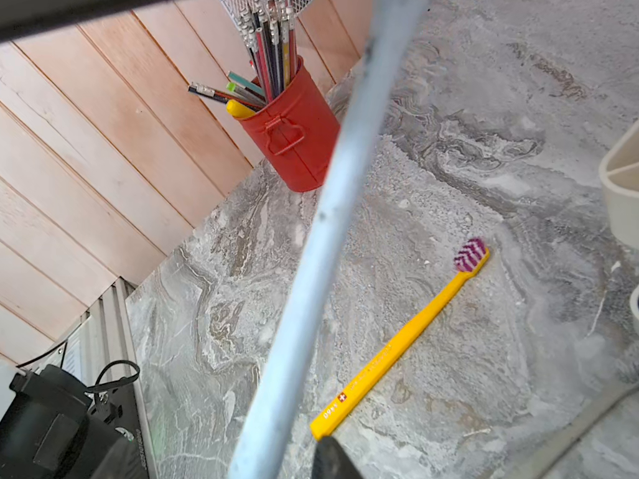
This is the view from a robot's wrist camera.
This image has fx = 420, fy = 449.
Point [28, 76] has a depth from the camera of 46 centimetres.
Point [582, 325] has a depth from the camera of 29 centimetres.
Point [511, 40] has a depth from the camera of 48 centimetres.
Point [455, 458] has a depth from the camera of 27 centimetres.
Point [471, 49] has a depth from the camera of 51 centimetres.
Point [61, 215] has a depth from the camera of 54 centimetres.
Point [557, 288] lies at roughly 31 centimetres from the camera.
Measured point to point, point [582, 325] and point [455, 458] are 10 centimetres apart.
